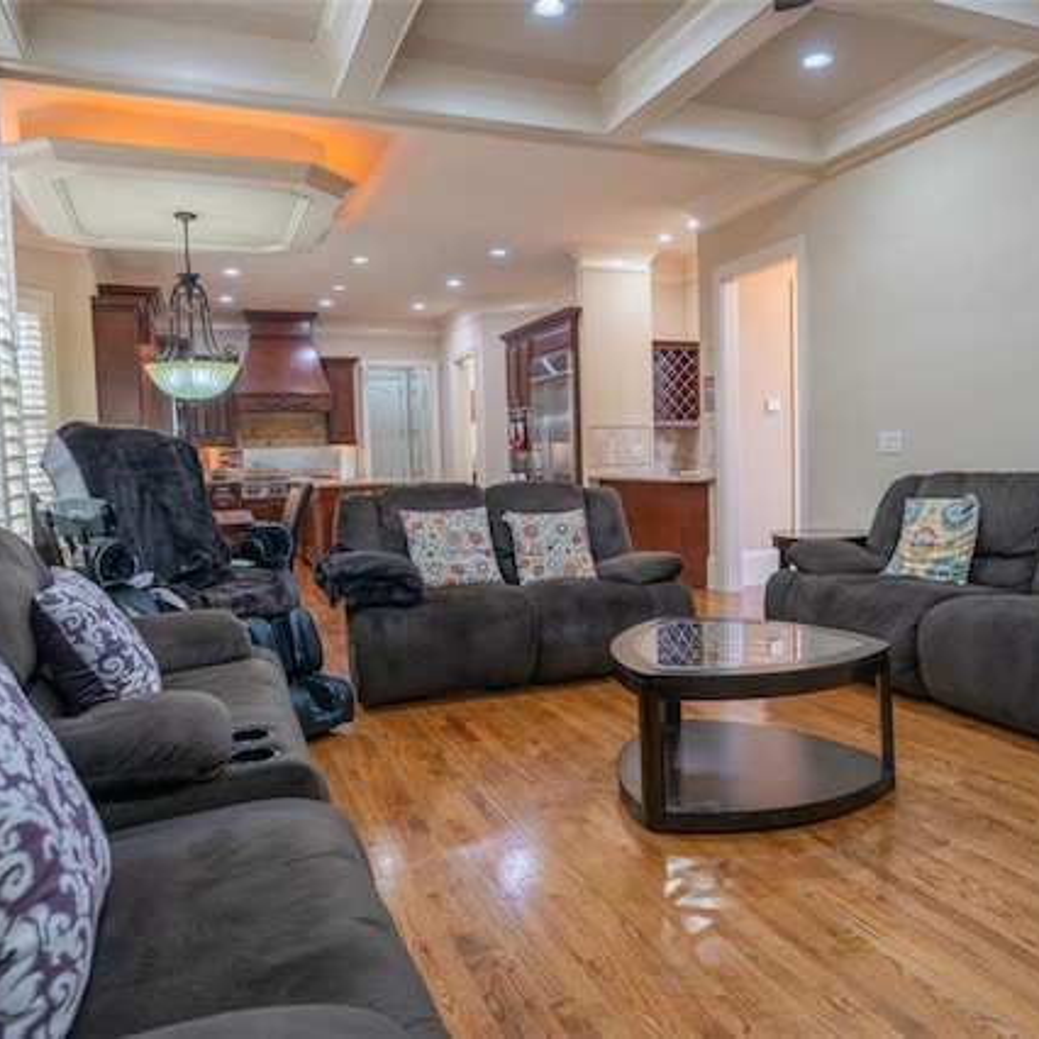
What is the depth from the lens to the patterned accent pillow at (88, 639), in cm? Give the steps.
Edge pixels: (56, 568), (89, 708)
True size across the view ≈ 32.7 cm
Size in pixels = √((89 − 56)² + (708 − 568)²) = 144 px
Focal length ≈ 840 px
Depth = focal length × true size ÷ size in pixels = 840 × 32.7 ÷ 144 = 190.8 cm
